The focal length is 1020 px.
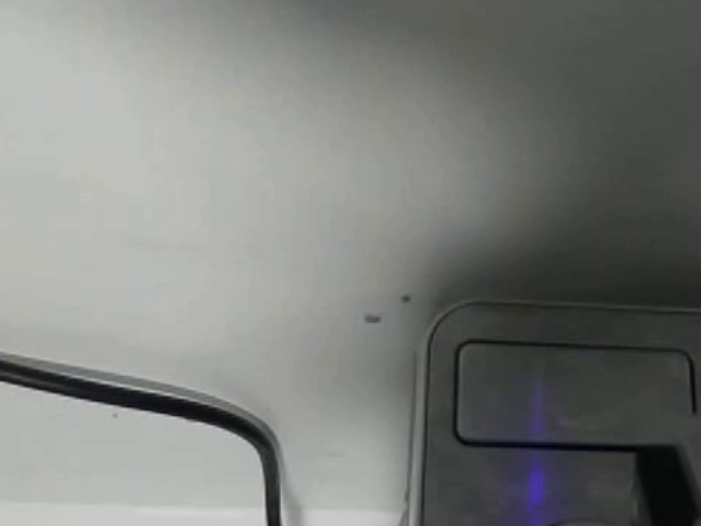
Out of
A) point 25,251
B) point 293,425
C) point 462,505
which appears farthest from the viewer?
point 293,425

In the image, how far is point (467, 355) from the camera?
0.831ft

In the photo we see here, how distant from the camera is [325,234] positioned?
26.5 centimetres

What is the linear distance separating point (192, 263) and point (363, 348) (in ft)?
0.239

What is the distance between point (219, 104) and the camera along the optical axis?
8.64 inches

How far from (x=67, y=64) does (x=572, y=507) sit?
14.4 centimetres

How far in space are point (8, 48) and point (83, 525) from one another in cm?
39.6

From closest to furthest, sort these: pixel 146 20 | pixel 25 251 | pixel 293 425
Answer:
pixel 146 20, pixel 25 251, pixel 293 425

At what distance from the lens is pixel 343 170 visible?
0.238 metres

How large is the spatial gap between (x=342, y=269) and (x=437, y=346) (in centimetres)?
4.2

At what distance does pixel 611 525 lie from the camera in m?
0.231

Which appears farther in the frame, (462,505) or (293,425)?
(293,425)

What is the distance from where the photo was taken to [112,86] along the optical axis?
0.714 ft

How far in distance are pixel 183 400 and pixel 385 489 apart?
163 mm

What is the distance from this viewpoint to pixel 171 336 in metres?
0.335

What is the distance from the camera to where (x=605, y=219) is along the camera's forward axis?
0.812 ft

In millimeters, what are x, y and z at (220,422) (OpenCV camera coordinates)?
(-47, 60, 385)

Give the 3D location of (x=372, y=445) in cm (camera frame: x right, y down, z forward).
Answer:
(1.0, 7.8, 43.5)

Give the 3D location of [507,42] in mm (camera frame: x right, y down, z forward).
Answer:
(30, -41, 193)

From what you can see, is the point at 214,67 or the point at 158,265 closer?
the point at 214,67

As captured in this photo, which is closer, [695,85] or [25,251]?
[695,85]

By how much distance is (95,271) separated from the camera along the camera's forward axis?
296 mm

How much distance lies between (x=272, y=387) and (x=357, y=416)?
4.4 centimetres
